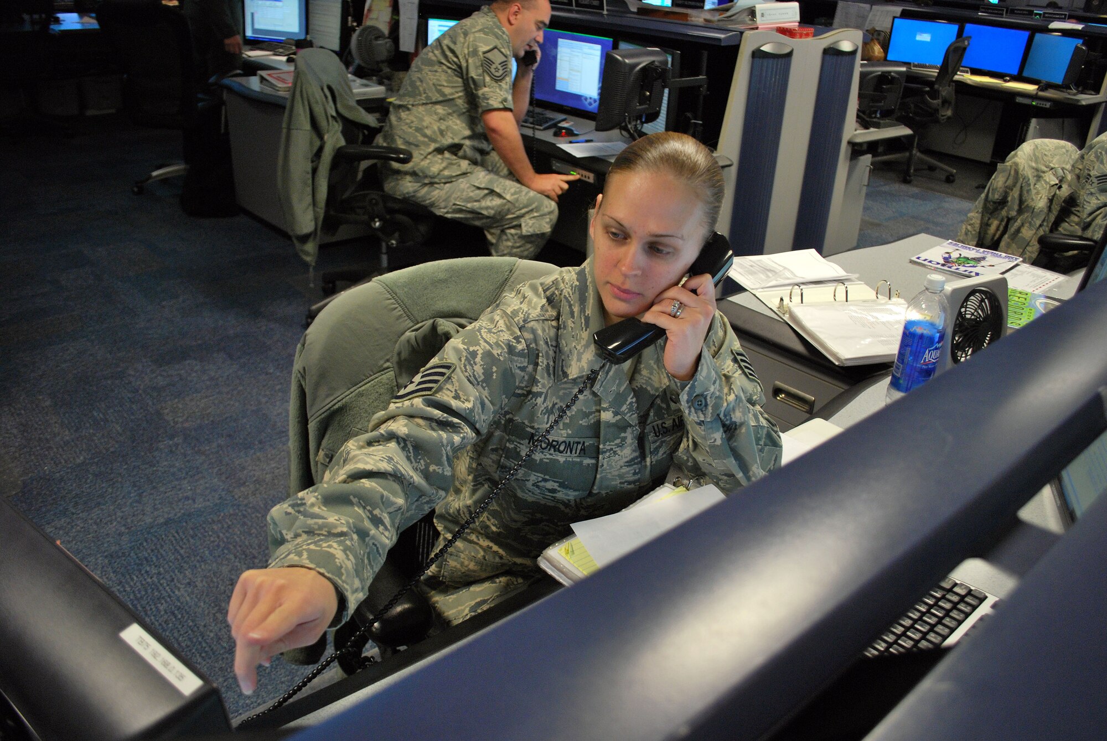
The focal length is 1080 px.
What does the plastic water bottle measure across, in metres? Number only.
0.07
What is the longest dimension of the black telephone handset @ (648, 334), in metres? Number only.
0.22
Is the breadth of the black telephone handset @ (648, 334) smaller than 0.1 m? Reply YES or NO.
YES
